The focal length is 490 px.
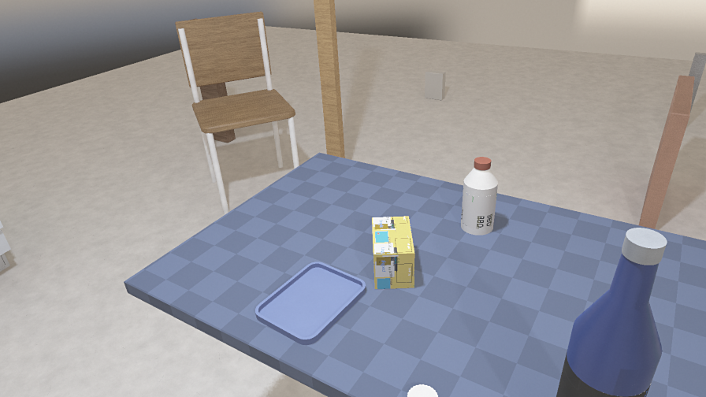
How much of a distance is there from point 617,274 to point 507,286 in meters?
0.392

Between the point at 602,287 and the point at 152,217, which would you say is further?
the point at 152,217

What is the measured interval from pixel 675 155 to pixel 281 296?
1786 millimetres

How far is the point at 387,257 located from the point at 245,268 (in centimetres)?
27.2

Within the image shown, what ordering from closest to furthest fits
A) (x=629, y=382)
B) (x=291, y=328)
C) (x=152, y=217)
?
(x=629, y=382)
(x=291, y=328)
(x=152, y=217)

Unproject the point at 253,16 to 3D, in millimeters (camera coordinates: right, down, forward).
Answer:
(-490, -897, 2420)

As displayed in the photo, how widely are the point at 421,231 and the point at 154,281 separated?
50.2 cm

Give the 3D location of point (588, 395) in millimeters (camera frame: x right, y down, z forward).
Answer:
(225, 187, 469)

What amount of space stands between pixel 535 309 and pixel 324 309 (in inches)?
12.97

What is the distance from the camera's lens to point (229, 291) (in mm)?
837

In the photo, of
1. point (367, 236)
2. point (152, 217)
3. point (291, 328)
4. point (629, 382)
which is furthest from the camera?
point (152, 217)

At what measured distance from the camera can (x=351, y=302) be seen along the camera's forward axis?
0.786m

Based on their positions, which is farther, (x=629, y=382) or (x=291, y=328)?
(x=291, y=328)

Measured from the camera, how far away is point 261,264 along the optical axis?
899mm

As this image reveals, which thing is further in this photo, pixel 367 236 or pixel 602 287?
pixel 367 236

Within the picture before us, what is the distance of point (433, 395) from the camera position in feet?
2.039

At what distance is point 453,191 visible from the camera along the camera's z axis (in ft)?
3.575

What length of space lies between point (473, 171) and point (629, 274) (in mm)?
502

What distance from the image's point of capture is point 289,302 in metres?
0.803

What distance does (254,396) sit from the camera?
4.900 ft

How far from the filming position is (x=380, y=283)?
81.7 cm

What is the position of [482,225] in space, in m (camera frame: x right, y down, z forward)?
(0.245, 0.051, 0.931)

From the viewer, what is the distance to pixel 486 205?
0.909 metres
